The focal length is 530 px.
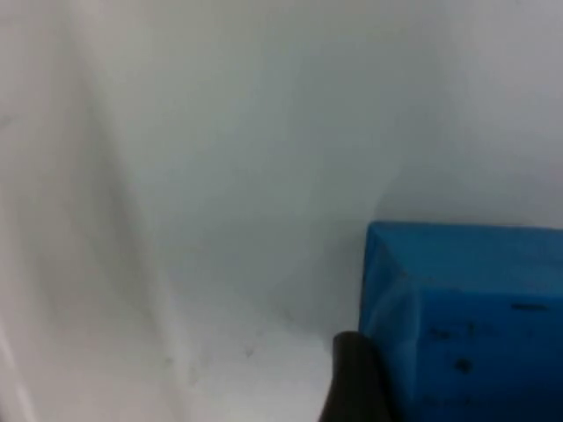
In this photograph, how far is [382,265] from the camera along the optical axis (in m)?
0.111

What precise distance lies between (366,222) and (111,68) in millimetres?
73

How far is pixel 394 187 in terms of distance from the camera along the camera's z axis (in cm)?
13.6

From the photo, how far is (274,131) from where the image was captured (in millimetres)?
133

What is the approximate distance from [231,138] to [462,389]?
0.079 m

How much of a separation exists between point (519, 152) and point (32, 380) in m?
0.140

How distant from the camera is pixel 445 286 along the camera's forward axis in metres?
0.084

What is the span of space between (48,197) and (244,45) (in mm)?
62

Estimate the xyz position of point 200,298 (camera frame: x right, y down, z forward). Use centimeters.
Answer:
(-2.1, 1.9, 14.2)

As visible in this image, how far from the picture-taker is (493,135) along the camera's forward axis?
133 mm

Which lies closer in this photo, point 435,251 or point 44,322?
point 435,251

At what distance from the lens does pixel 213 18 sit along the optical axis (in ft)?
0.417

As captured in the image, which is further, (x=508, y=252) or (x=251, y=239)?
(x=251, y=239)

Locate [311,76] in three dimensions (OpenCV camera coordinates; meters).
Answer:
(0.008, -0.036, 0.130)

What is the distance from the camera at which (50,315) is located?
5.61 inches

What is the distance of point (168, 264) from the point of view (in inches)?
5.50

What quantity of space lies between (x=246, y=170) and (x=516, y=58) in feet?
0.230

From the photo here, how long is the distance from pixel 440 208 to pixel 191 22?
0.076 metres

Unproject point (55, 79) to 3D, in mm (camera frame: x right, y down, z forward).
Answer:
(-54, -35, 130)

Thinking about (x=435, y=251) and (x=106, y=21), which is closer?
(x=435, y=251)

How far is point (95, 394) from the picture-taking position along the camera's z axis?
14.7 centimetres
